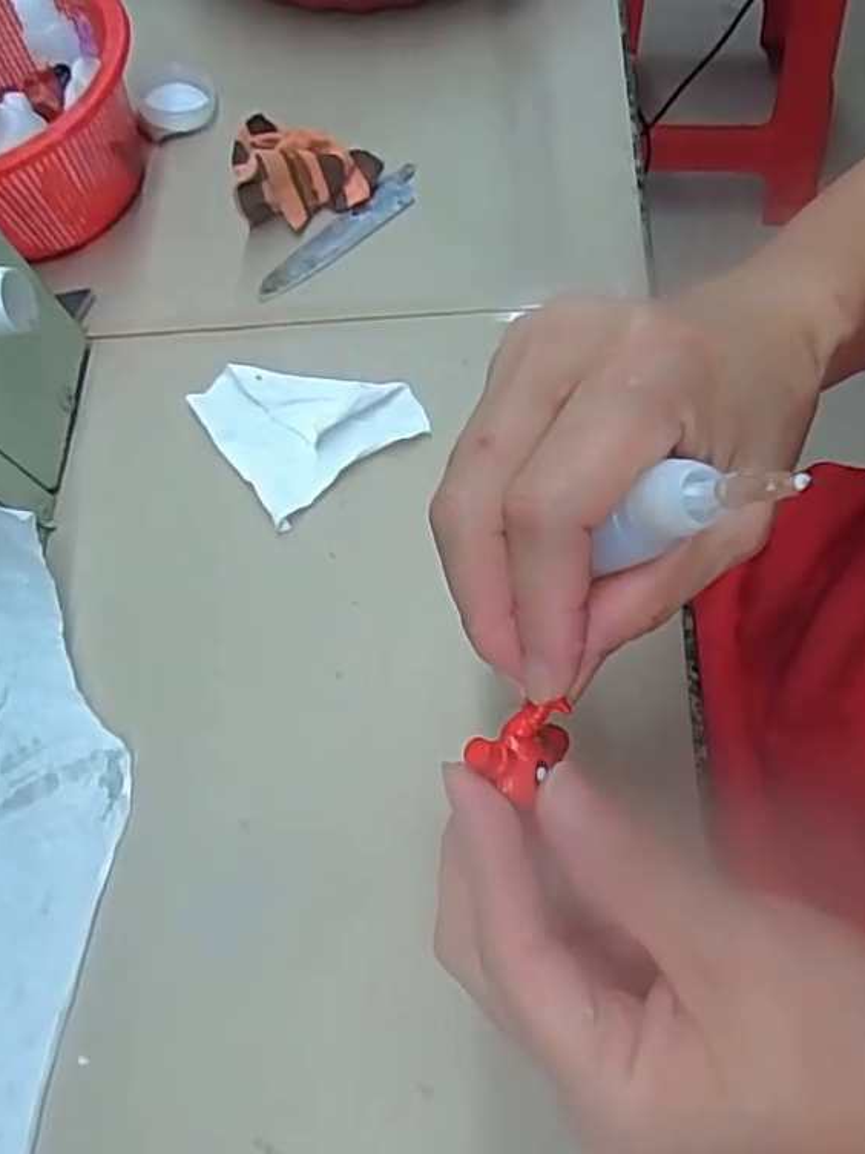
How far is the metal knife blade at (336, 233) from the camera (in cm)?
43.0
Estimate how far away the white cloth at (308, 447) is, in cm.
38.4
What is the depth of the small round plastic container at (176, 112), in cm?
47.2
